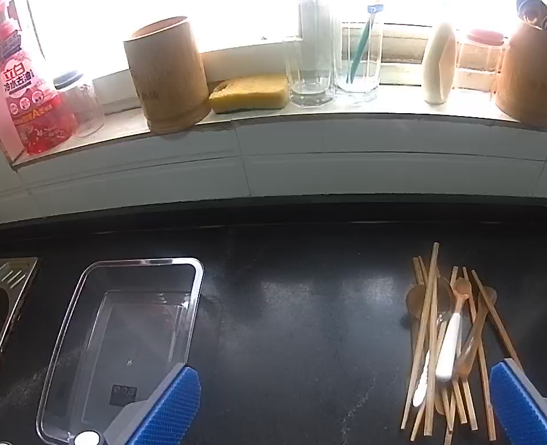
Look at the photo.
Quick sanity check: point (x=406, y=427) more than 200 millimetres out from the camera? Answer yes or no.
Yes.
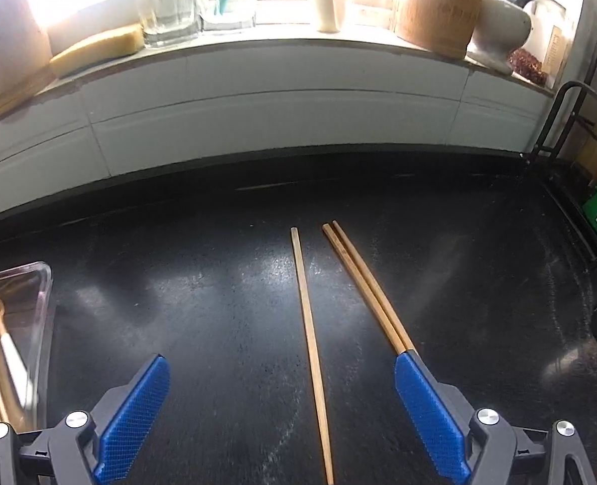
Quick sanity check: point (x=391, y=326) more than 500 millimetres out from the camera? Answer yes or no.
No.
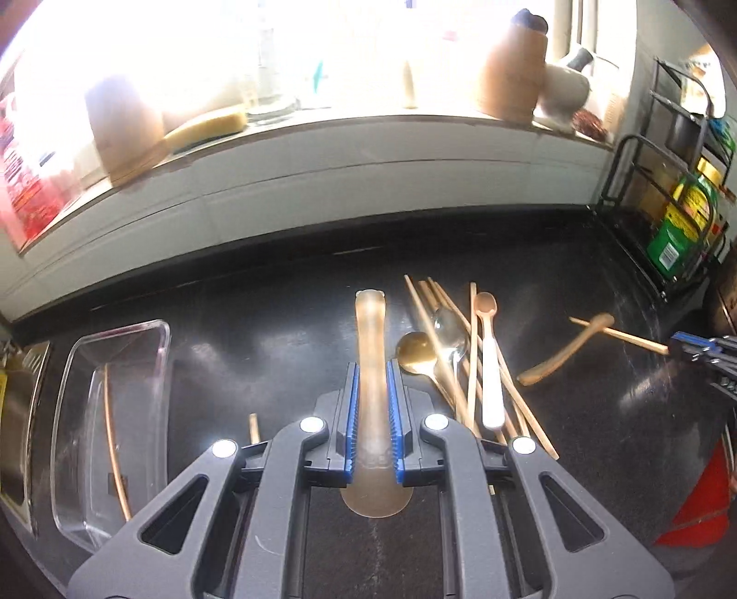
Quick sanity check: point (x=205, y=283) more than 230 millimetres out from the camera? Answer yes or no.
Yes.
